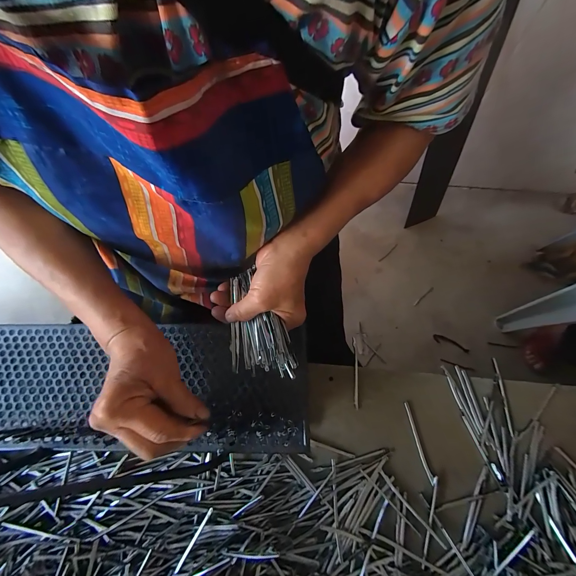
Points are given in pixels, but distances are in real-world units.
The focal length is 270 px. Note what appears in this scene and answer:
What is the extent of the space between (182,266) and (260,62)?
218mm

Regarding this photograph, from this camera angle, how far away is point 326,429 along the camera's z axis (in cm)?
37.9

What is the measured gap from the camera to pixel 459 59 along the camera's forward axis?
0.690ft

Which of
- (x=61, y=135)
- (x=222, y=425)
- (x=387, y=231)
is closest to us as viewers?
(x=61, y=135)

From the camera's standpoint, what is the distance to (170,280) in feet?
1.23

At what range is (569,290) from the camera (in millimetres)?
769

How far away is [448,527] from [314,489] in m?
0.17

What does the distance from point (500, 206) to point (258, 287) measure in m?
1.35

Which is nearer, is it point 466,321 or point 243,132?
point 243,132

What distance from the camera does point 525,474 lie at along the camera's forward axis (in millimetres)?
346

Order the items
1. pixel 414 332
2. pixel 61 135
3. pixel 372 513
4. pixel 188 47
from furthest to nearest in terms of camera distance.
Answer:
pixel 414 332 → pixel 372 513 → pixel 61 135 → pixel 188 47

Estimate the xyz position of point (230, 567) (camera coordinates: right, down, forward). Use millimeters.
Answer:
(-67, 326, 312)

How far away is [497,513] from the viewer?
13.20 inches

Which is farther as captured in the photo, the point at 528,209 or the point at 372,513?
the point at 528,209

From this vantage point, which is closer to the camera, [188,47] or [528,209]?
[188,47]

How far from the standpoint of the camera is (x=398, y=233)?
1053mm

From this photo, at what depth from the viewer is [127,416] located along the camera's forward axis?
20.6cm

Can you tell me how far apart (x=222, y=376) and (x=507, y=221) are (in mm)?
1358

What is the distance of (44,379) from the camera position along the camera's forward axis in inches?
12.92

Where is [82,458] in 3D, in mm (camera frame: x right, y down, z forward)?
(-287, 238, 375)

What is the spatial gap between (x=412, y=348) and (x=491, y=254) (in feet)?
1.86

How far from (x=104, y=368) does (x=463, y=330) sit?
106.8 cm

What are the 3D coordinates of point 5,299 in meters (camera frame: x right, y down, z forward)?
(-1.091, 0.046, 1.032)
